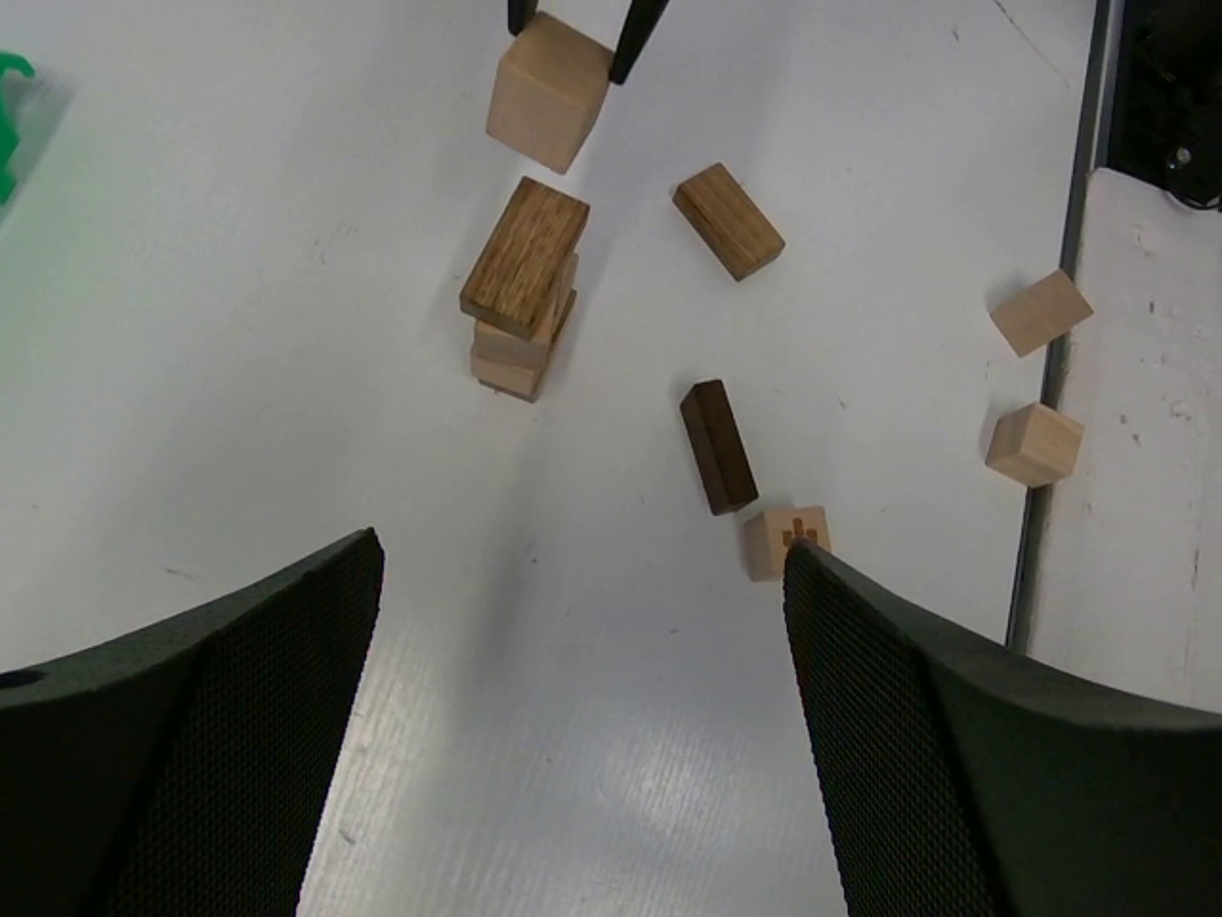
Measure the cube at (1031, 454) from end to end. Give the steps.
Real span ≈ 4.0 cm
Edges: (1020, 483), (1050, 410)
Span in the image = √((1050 - 1020)² + (483 - 410)²) = 79 px
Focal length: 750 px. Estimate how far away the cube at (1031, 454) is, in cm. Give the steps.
Distance from the camera = focal length × real span / span in the image = 750 × 4.0 / 79 = 38.0 cm
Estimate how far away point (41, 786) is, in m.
0.06
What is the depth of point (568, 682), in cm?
33.6
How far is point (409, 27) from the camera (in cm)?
41.3
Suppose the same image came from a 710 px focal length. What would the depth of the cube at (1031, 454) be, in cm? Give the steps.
Distance from the camera = focal length × real span / span in the image = 710 × 4.0 / 79 = 35.9 cm
